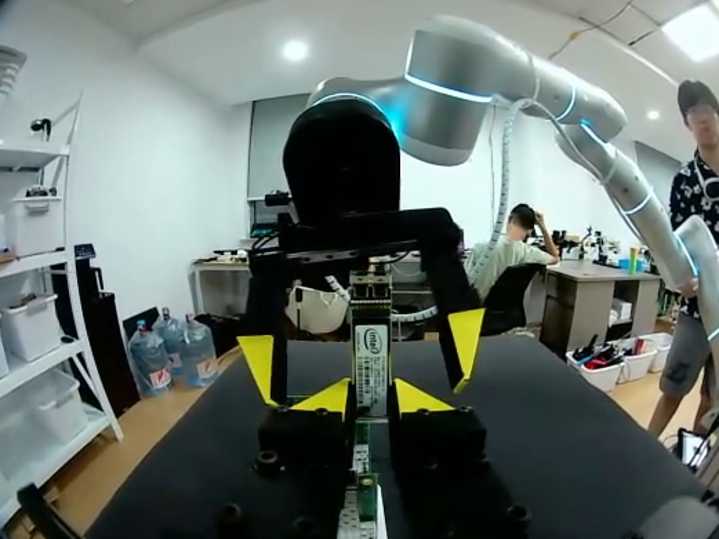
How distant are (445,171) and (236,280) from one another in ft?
8.664

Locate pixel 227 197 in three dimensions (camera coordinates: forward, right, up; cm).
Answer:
(302.9, -152.8, 82.4)

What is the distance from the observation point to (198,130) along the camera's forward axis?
236.9 cm

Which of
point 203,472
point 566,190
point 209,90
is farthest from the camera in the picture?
point 566,190

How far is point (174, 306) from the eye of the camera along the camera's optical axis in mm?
2236

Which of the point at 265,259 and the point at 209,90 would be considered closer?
the point at 265,259

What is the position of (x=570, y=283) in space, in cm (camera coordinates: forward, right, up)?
(155.0, 139.1, -8.8)

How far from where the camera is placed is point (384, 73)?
234.0 centimetres

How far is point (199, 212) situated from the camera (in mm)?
2569

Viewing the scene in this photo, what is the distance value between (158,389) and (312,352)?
1585mm

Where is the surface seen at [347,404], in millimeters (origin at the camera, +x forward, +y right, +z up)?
(93, -5, -47)

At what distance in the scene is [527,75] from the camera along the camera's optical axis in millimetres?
232

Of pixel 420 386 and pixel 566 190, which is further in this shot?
pixel 566 190

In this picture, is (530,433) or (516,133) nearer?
(530,433)

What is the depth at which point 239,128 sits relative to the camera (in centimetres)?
299.1

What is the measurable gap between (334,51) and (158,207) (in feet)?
6.469

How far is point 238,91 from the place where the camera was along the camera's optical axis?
8.283 ft

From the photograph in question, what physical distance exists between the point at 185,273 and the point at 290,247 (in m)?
2.747

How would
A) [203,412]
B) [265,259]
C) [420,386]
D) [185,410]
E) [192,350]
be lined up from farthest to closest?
[192,350] > [185,410] > [420,386] > [203,412] > [265,259]

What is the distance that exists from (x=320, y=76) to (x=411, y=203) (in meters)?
1.629

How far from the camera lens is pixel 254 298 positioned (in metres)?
0.157

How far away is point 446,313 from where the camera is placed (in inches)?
5.55

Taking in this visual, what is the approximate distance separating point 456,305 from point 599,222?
3534mm
